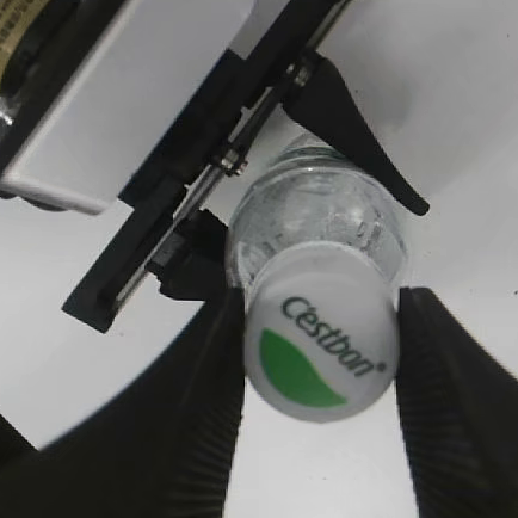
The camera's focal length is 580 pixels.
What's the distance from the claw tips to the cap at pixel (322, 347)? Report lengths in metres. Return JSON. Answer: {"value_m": 0.007}
